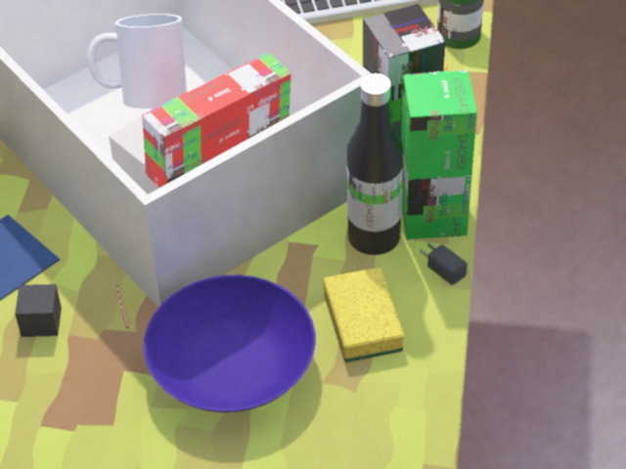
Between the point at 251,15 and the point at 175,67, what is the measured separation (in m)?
0.120

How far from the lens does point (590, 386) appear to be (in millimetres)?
2376

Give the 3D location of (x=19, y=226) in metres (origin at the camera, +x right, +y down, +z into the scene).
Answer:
(-0.338, -0.010, 1.697)

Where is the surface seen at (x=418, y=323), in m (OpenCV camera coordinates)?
(0.113, 0.096, 1.590)

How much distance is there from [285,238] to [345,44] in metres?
0.343

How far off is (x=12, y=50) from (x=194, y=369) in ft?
1.617

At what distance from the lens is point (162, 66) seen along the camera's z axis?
1690 mm

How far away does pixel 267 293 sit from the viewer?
1.583m

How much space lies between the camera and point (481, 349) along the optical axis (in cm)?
243.1

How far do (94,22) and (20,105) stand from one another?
21.9 centimetres

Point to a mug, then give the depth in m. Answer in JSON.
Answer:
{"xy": [145, 60], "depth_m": 1.684}

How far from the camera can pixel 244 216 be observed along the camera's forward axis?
63.11 inches

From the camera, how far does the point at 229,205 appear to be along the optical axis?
5.166 feet

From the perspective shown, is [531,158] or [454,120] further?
[531,158]

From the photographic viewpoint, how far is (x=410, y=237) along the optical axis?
5.476ft

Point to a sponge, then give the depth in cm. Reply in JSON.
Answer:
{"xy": [363, 315], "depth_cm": 156.4}

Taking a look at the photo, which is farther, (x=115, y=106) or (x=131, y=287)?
(x=115, y=106)

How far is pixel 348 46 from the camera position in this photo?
1899mm

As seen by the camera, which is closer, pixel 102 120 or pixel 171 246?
pixel 171 246
